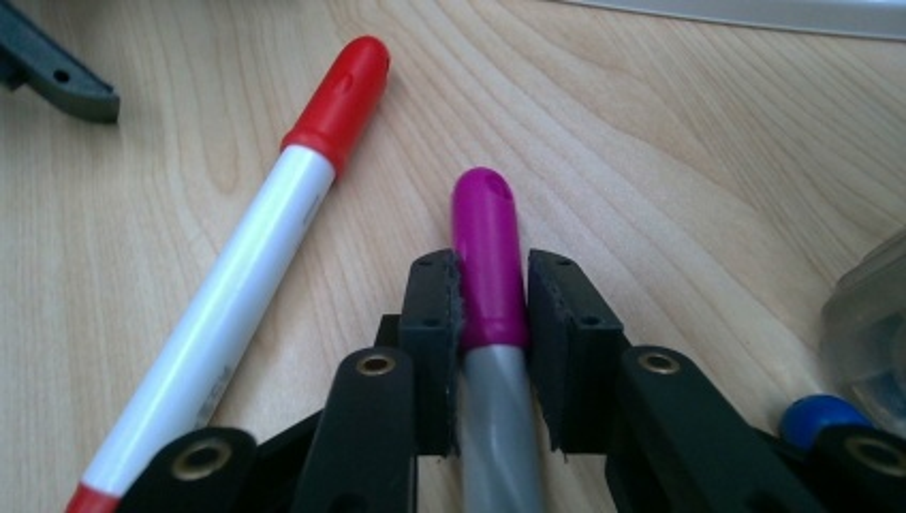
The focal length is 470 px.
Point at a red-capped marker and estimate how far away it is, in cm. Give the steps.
Position in the image: (257, 257)
Endpoints: (213, 269), (268, 302)
Apparent size = √((268 - 213)² + (302 - 269)²) = 64 px
Actual size ≈ 1.4 cm
Depth = focal length · actual size / apparent size = 470 · 1.4 / 64 = 10.3 cm
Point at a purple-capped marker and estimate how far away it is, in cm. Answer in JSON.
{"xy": [490, 257], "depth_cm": 9.0}
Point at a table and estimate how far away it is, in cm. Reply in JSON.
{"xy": [663, 161], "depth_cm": 13.7}
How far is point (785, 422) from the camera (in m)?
0.10
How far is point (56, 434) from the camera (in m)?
0.10
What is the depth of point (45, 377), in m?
0.10
